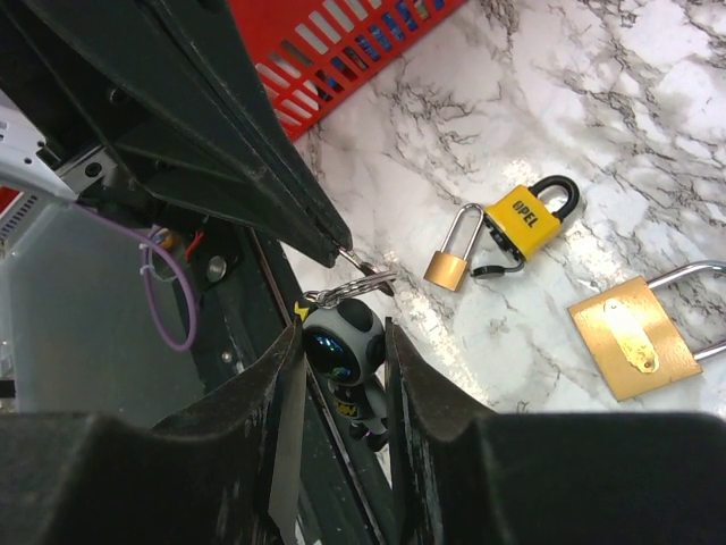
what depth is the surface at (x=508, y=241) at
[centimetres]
31.8 cm
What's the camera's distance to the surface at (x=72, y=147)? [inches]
5.9 in
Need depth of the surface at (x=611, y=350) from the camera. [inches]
11.1 in
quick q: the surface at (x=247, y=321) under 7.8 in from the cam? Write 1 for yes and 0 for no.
0
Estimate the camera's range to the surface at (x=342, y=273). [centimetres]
42.1 cm
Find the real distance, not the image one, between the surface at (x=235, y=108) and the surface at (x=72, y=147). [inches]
2.8 in
